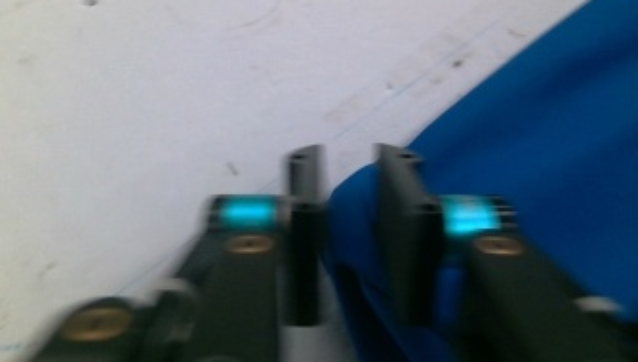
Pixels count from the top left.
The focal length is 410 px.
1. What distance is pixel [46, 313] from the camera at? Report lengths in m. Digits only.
0.110
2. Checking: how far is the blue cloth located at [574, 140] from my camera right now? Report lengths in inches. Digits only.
5.0
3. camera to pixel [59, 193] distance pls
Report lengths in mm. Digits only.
126
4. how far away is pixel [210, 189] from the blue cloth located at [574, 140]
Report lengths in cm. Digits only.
11.4
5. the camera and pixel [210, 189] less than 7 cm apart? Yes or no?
No.
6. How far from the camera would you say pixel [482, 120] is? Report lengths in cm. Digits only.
12.9
